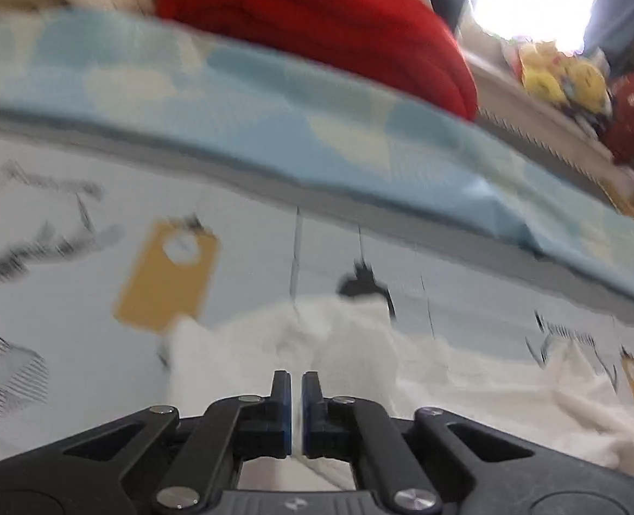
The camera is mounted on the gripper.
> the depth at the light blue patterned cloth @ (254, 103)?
Somewhere near 20.5 in.
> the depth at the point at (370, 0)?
Somewhere near 20.1 in.
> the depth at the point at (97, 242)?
Somewhere near 11.7 in.
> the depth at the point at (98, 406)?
Somewhere near 8.2 in.
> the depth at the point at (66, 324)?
Somewhere near 9.4 in.
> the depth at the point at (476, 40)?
Somewhere near 61.8 in.
